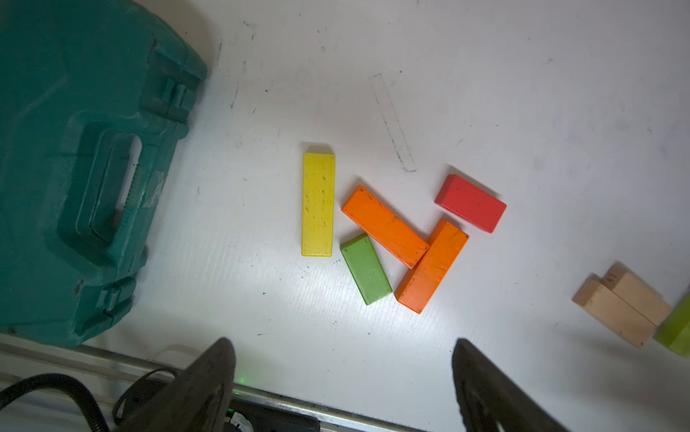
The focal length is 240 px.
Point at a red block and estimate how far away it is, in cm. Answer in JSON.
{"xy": [461, 197], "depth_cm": 22.5}
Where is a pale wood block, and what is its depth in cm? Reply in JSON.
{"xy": [595, 297], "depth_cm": 25.1}
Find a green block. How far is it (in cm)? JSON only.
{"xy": [358, 252], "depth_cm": 22.9}
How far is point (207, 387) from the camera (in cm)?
7.7
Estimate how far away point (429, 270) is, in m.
0.235
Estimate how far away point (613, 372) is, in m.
0.282
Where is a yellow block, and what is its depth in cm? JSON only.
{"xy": [320, 164], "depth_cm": 21.4}
